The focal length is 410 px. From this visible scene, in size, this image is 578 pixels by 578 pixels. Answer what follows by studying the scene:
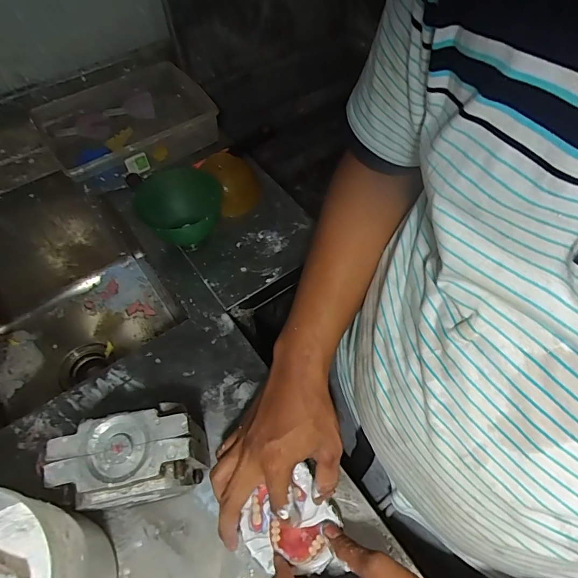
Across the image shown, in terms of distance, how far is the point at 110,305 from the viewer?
34.93 inches

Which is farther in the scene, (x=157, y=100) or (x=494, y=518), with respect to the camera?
(x=157, y=100)

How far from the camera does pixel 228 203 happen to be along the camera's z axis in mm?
637

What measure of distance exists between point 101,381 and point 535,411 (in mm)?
462

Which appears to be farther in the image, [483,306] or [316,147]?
[316,147]

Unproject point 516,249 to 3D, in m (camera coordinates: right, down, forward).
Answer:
(0.130, -0.023, 0.233)

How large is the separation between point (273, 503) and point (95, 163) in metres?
0.533

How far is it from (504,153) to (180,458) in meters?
0.339

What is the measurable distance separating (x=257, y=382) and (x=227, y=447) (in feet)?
0.372

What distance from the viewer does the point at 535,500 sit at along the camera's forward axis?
0.255 m

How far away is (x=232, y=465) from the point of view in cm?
38.1

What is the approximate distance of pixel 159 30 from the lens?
2.472 ft

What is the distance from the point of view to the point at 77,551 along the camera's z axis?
327 millimetres

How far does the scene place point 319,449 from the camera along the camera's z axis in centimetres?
37.0

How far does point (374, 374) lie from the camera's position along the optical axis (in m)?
0.344

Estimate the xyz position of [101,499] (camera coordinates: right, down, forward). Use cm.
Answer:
(-16.5, 18.6, 36.1)

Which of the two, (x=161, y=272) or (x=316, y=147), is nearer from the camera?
(x=161, y=272)

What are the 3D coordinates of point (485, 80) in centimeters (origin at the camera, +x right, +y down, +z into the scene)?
(10.4, -11.1, 21.7)

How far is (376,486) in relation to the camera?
469mm

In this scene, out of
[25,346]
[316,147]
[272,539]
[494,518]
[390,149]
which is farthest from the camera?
[316,147]

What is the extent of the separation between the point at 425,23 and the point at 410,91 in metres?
0.050

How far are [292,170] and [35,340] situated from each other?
68.3 centimetres

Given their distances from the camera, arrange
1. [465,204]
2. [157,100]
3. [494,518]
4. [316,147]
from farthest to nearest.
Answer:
[316,147] > [157,100] > [494,518] > [465,204]
